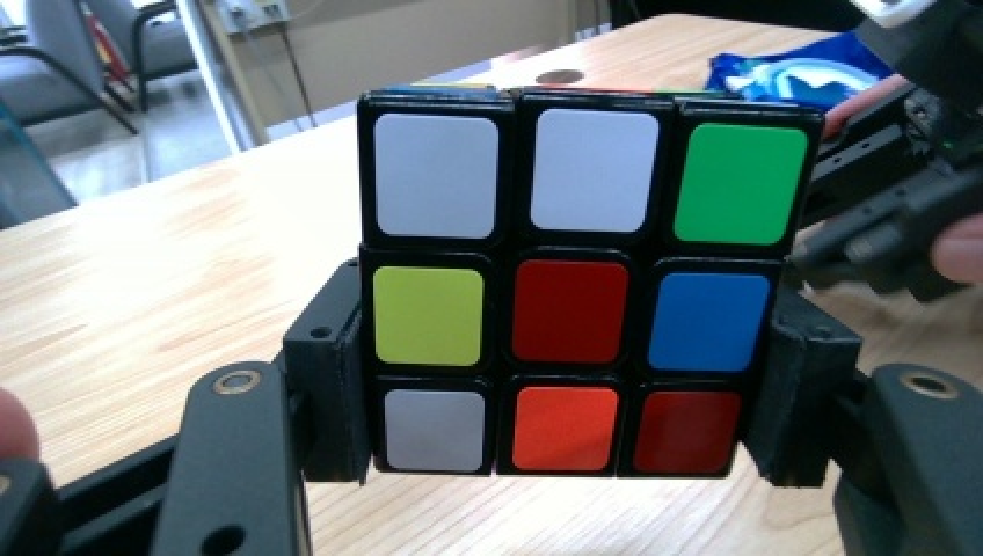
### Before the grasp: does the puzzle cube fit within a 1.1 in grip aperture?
no

